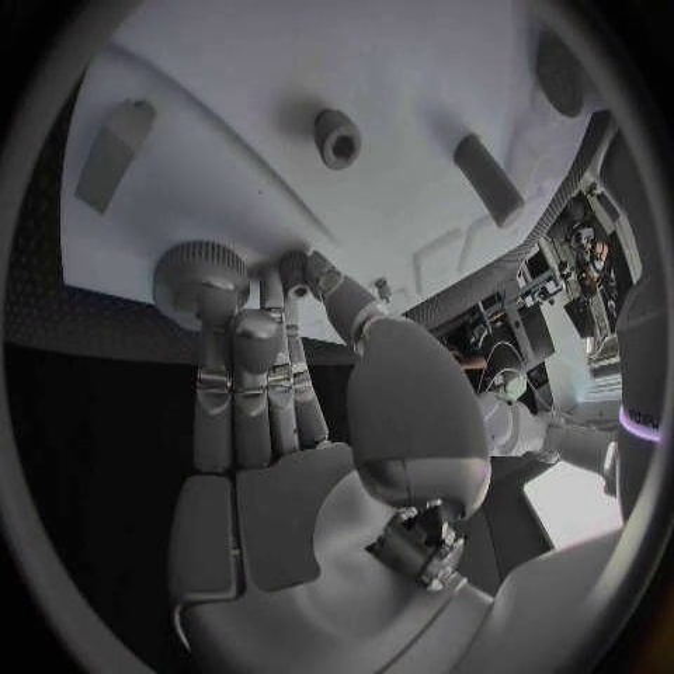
Prompt: What is the distance between the camera and the surface at x=322, y=239? Answer in a sentence.
Response: The surface at x=322, y=239 lies at roughly 0.112 m from the camera.

Prompt: Could you estimate how far the surface at x=288, y=235 is from the camera? Answer in a sentence.
Response: Seen from the camera, the surface at x=288, y=235 lies at a depth of 0.100 m.

Prompt: Tell which is farther away: the surface at x=406, y=288 or the surface at x=305, y=209. Answer in a sentence.
Response: Measured from the camera, the farther of the surface at x=406, y=288 and the surface at x=305, y=209 is the surface at x=406, y=288.

